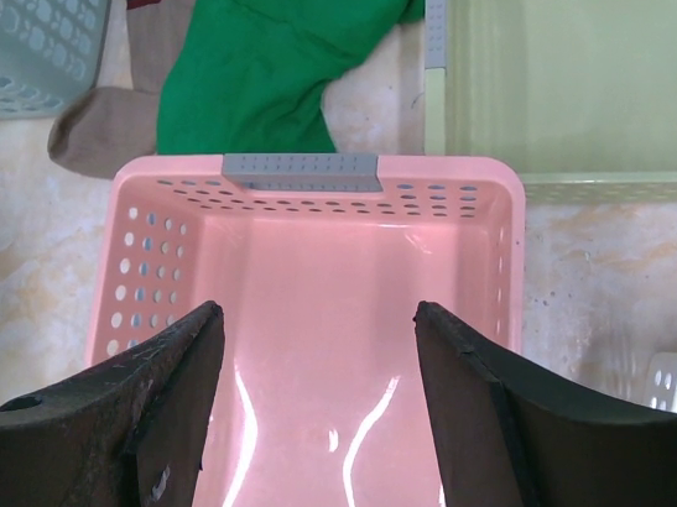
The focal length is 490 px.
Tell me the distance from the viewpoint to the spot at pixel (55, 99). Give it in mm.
388mm

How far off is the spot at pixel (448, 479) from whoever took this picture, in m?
0.113m

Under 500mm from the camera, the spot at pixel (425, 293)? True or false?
true

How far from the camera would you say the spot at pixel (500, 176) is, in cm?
20.9cm

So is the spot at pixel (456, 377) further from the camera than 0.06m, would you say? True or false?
true

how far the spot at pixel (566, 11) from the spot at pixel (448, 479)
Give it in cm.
33.0cm

